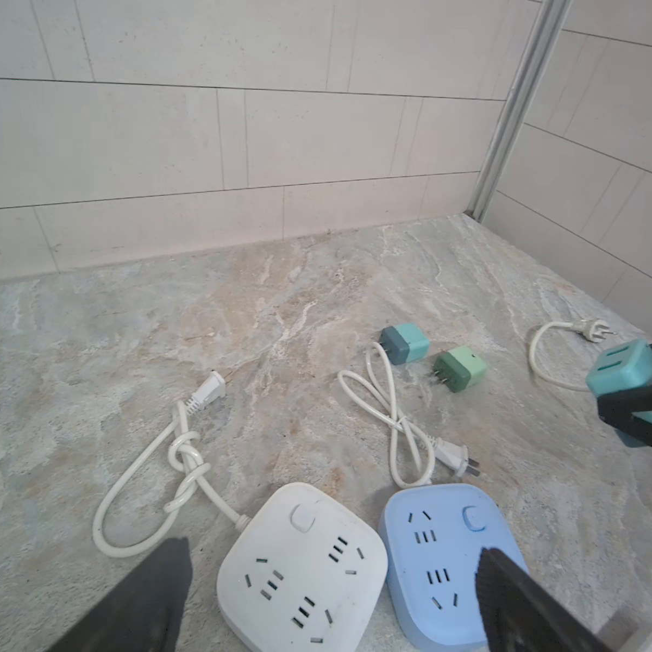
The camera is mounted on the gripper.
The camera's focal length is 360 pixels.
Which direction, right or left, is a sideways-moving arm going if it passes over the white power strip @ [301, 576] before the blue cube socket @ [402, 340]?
Right

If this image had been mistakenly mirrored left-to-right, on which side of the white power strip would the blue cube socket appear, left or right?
Left

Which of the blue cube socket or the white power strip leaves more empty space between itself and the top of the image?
The white power strip

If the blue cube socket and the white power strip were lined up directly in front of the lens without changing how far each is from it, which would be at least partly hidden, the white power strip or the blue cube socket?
The blue cube socket

